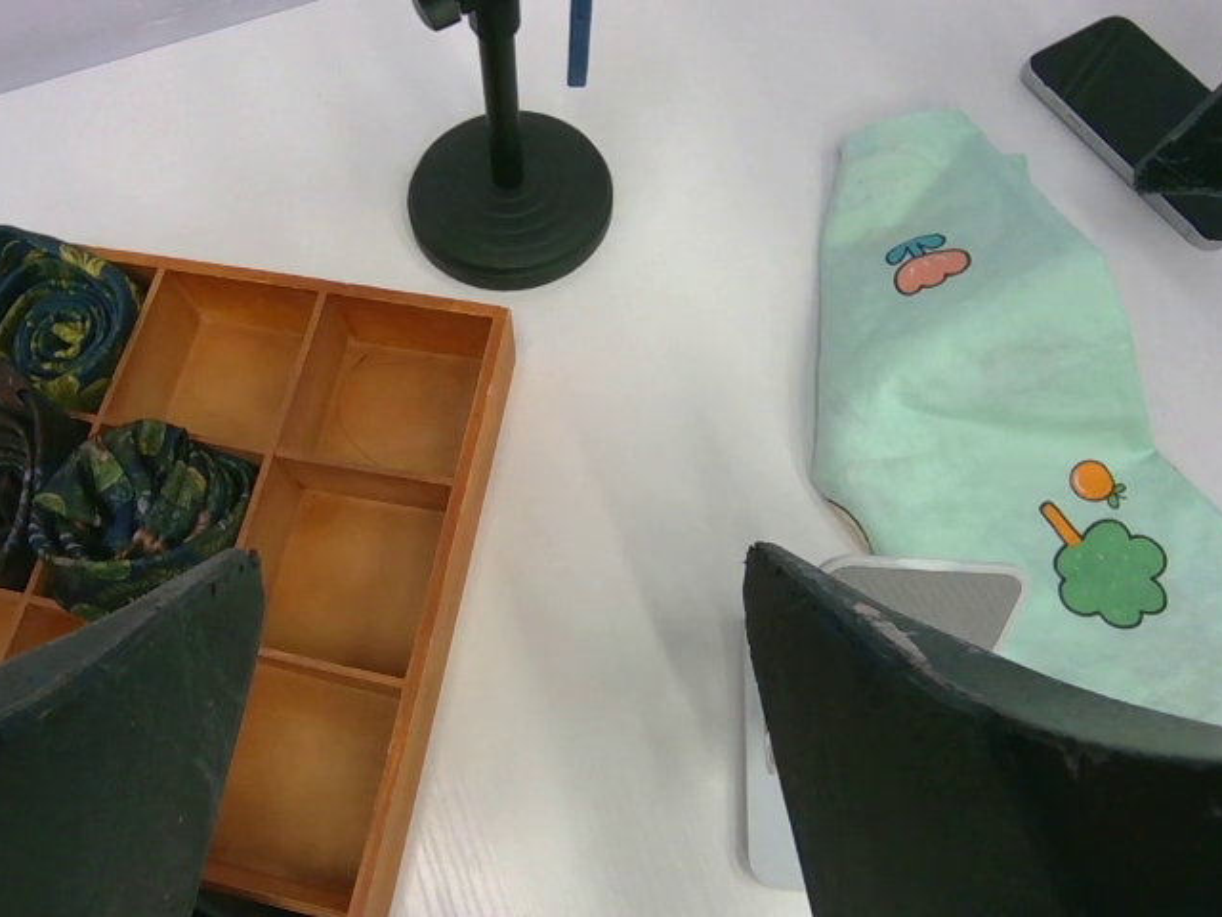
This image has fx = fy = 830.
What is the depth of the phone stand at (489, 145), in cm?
45.7
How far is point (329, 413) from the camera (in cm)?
41.3
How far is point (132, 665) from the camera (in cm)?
9.8
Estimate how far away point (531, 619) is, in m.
0.372
